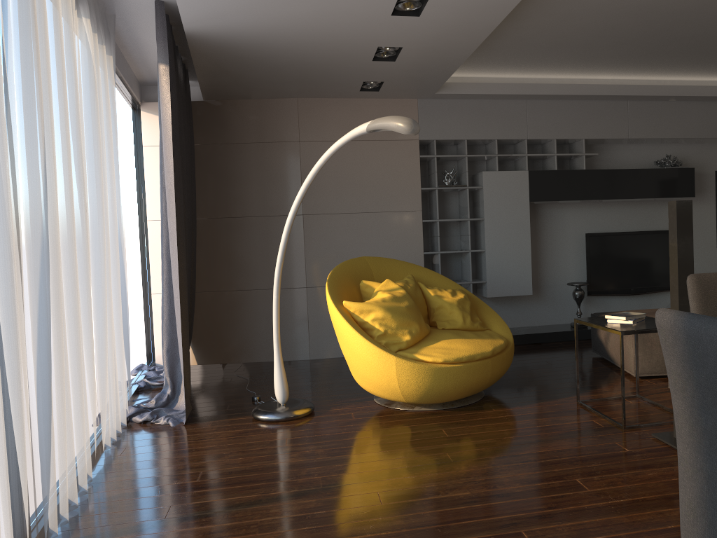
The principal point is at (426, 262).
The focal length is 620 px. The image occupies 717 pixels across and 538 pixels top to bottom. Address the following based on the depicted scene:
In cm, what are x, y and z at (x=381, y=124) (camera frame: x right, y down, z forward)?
(-23, -72, 322)

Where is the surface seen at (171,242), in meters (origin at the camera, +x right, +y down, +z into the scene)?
(-1.63, -0.13, 3.94)

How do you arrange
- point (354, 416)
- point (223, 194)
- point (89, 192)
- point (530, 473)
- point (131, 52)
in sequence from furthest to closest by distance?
point (223, 194) > point (131, 52) > point (354, 416) > point (89, 192) > point (530, 473)

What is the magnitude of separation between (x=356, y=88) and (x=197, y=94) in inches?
65.3

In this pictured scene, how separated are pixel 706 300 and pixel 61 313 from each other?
253 centimetres

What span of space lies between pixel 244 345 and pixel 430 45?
3304 mm

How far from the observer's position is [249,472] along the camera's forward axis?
10.0ft

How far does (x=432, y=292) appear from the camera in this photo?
4.63m

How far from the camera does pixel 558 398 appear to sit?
13.8ft

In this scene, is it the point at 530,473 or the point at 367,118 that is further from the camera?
the point at 367,118

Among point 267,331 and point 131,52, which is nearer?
point 131,52

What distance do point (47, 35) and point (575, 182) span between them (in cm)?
499

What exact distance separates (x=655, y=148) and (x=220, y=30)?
502 cm

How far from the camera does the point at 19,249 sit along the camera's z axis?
2.19 metres

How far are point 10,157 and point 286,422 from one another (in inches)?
90.6

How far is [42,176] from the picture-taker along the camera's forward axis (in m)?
2.34

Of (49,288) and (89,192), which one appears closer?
(49,288)

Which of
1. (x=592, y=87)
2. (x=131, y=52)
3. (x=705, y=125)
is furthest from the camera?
(x=705, y=125)

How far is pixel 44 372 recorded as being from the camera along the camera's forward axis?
2.32m

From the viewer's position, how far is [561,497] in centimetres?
263

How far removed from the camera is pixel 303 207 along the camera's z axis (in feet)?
19.3

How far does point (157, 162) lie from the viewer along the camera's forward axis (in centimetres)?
580

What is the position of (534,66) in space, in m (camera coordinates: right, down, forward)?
(1.01, -1.84, 5.75)
